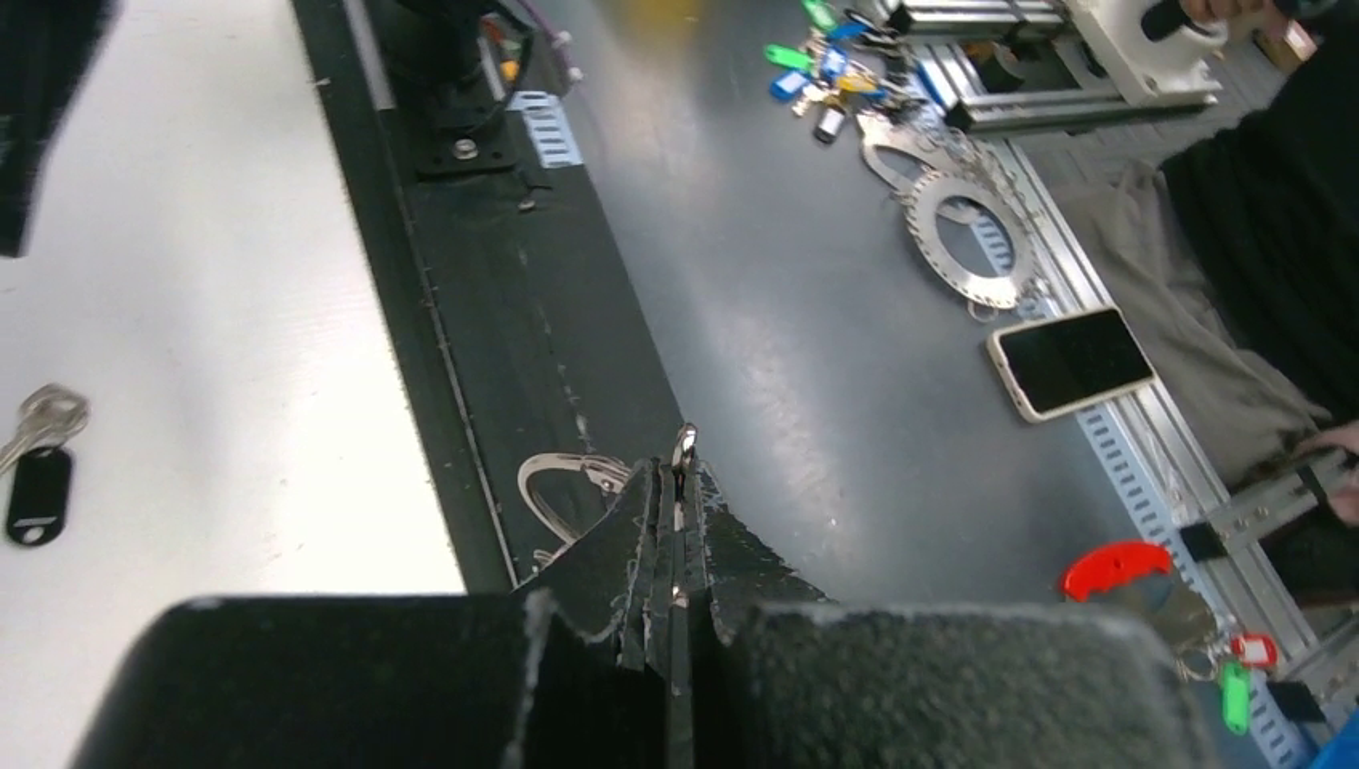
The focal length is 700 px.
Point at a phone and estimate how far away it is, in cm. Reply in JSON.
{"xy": [1068, 359], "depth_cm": 57.2}
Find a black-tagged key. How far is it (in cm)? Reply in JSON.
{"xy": [36, 519], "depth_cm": 31.7}
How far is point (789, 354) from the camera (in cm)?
49.7
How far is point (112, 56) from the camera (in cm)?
41.7
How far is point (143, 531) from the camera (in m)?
0.330
